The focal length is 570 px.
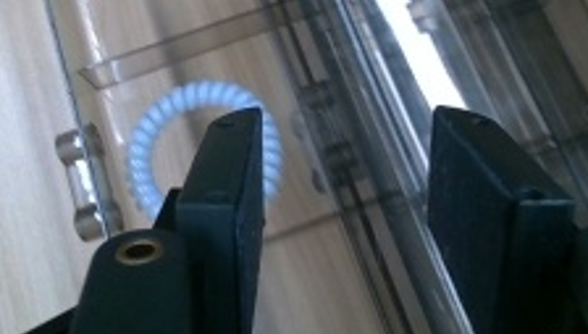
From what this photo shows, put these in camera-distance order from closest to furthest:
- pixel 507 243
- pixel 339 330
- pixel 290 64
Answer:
pixel 507 243 < pixel 339 330 < pixel 290 64

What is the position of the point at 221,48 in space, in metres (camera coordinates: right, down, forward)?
(-0.035, -0.058, 0.278)

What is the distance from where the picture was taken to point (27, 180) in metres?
0.262

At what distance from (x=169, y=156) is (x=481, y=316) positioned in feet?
0.662

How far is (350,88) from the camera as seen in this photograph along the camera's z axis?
0.187 meters

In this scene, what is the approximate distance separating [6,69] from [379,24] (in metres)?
0.190

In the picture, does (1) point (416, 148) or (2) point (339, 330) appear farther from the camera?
(2) point (339, 330)

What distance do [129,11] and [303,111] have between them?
102mm

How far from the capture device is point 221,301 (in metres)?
0.077

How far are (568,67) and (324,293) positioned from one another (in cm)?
15.4

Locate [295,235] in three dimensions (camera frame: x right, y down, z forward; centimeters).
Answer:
(0.1, 3.0, 25.7)

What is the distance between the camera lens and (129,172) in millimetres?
260

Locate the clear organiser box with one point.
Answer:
(426,35)

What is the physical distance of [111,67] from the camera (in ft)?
0.899

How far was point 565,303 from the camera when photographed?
2.96 inches

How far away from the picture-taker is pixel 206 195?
0.250 feet

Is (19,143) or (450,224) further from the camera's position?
(19,143)

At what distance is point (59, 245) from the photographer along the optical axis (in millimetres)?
255
